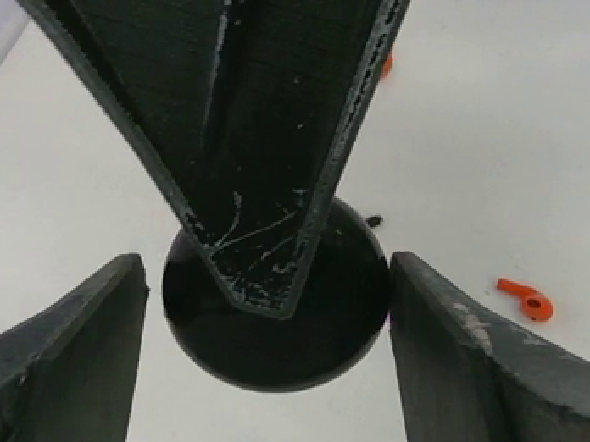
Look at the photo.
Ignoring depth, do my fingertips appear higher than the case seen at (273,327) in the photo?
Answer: Yes.
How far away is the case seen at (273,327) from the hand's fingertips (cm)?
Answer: It measures 1.9 cm.
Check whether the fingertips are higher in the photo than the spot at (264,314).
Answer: Yes.
